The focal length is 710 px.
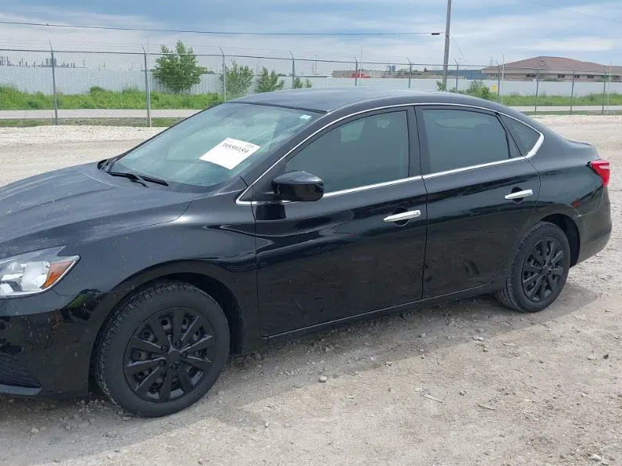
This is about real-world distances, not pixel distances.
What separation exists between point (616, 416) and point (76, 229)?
3.06 m

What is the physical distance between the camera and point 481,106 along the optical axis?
516cm

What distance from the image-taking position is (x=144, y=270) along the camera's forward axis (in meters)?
3.45

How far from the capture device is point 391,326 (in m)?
5.12

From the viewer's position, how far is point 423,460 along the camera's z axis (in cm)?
344

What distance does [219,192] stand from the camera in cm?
386

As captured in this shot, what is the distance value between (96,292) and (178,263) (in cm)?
44

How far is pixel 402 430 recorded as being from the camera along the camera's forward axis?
3706mm

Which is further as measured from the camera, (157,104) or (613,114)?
(613,114)

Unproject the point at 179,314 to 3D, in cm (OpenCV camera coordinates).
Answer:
(-68, 42, 361)

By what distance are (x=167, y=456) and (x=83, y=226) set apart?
1208 mm

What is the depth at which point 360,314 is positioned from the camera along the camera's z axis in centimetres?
439

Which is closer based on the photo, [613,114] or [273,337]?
[273,337]

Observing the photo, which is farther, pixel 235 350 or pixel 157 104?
pixel 157 104

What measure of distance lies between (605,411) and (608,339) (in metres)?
1.16

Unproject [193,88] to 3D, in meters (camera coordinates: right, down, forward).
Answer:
(-4.90, -6.02, 29.17)

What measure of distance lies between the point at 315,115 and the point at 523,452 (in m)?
2.23

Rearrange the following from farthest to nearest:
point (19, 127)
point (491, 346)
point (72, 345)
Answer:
point (19, 127), point (491, 346), point (72, 345)

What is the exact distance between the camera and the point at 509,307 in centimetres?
540

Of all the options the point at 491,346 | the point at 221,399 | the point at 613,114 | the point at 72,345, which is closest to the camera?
the point at 72,345

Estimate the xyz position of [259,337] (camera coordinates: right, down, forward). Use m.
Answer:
(-0.29, 0.59, 3.97)

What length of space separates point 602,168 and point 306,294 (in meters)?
2.97

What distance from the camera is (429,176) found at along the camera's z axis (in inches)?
182
